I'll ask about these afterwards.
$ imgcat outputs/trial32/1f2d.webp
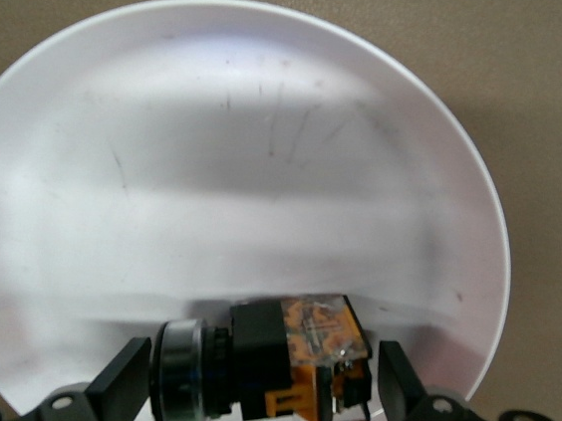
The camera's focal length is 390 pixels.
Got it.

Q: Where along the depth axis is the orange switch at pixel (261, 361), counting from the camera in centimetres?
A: 11.9 centimetres
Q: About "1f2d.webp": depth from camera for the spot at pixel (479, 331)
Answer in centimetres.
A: 12.8 centimetres
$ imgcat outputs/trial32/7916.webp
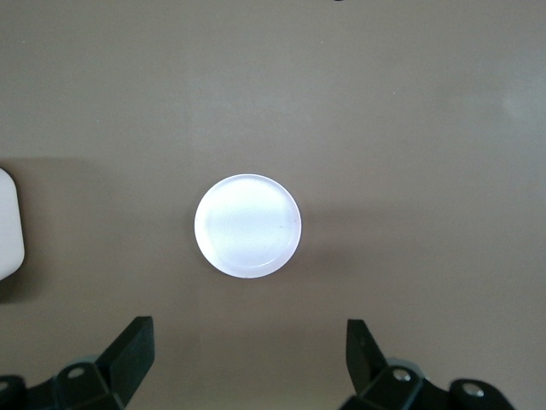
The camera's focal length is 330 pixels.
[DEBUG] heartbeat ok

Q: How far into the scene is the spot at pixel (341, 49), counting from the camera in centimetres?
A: 55.1 centimetres
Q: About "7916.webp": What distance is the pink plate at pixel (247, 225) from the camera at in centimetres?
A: 59.0 centimetres
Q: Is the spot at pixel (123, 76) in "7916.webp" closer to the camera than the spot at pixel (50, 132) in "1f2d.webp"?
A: No
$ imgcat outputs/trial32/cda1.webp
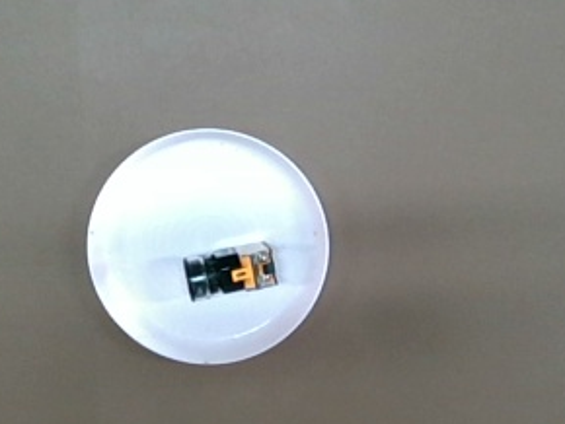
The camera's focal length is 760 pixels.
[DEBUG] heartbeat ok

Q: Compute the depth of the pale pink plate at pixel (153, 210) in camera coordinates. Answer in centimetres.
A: 58.7 centimetres
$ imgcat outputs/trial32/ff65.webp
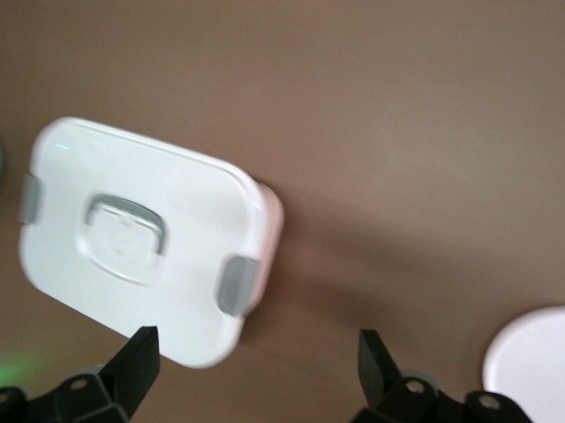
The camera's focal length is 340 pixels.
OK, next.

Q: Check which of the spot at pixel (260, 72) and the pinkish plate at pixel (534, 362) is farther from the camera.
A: The spot at pixel (260, 72)
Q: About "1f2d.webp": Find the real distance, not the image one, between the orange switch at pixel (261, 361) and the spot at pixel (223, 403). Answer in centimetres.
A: 1.8 centimetres
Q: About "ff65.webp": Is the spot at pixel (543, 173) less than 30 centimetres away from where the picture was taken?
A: No
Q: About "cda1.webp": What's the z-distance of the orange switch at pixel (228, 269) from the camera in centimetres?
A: 56.4 centimetres
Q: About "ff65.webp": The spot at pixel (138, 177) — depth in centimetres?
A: 39.0 centimetres
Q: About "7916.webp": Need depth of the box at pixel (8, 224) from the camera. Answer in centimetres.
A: 52.8 centimetres
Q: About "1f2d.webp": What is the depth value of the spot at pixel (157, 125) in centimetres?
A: 12.6 centimetres
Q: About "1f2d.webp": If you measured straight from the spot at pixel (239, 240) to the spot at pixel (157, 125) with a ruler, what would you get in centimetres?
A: 4.7 centimetres
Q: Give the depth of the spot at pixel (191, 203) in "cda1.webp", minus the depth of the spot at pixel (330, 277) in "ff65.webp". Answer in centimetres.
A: 10.5 centimetres
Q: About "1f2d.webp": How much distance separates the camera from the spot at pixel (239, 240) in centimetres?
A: 13.8 centimetres
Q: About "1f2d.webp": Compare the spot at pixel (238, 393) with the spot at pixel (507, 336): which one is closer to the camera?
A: The spot at pixel (238, 393)
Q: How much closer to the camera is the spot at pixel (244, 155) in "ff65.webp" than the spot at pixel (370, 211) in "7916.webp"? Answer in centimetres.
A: 8.1 centimetres
